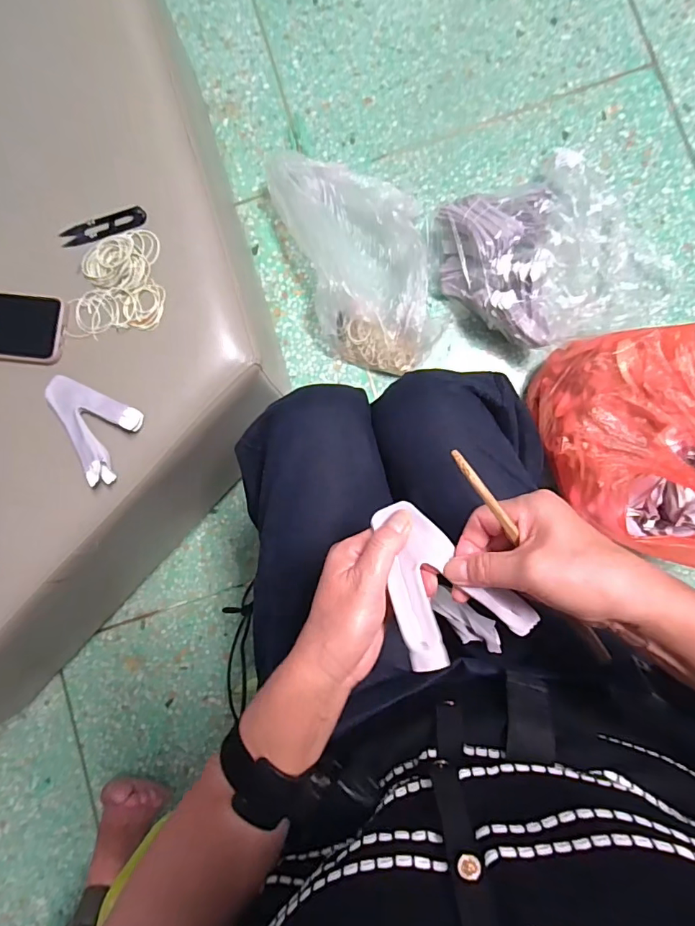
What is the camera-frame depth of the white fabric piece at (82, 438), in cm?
51.9
